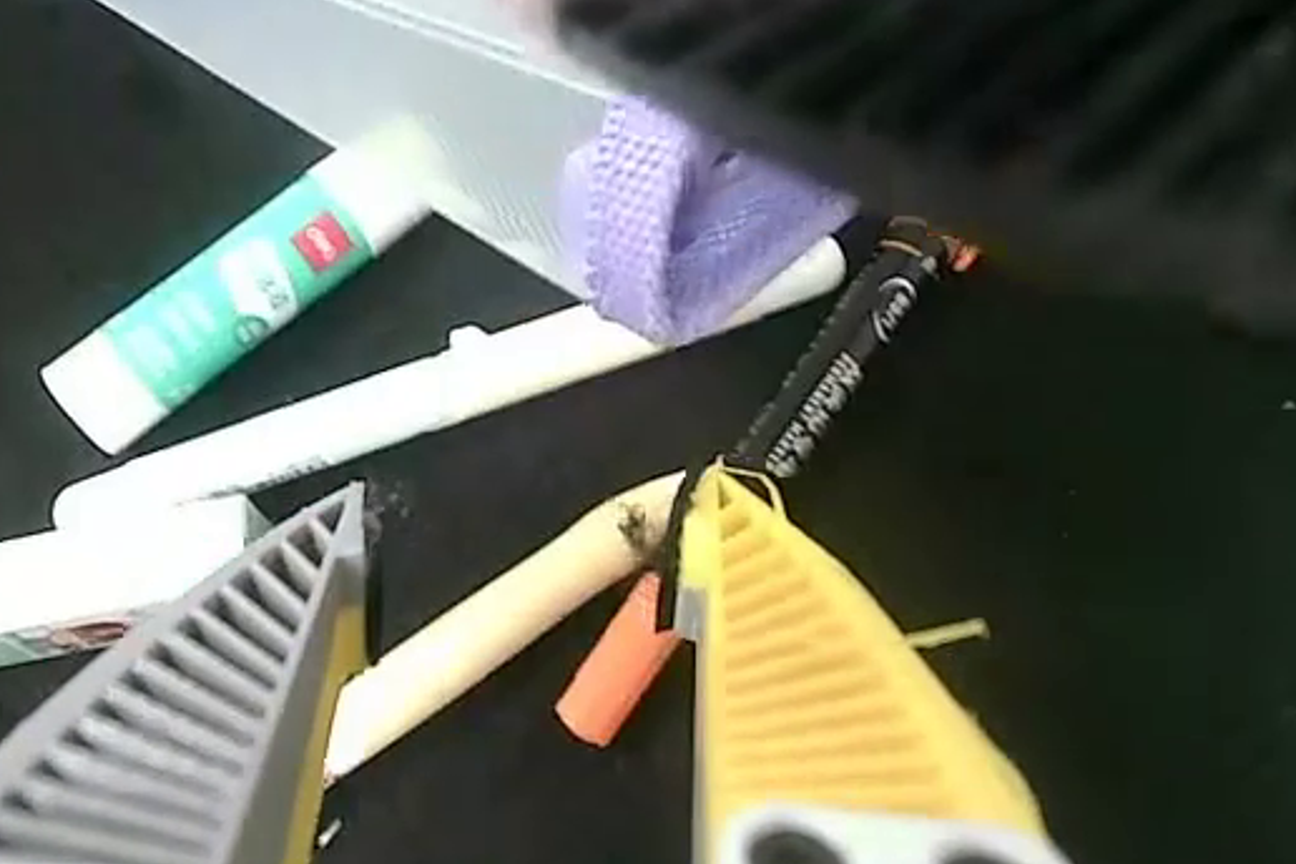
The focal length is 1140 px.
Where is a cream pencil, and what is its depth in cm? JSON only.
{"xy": [501, 614], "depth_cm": 18.9}
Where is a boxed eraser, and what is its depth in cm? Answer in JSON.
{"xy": [51, 588], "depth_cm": 20.5}
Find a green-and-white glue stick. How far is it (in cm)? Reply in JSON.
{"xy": [234, 285], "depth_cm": 23.0}
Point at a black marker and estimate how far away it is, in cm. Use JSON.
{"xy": [840, 372], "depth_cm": 20.2}
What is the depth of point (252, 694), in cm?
9.5
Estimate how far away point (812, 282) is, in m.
0.215
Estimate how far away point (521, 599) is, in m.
0.189
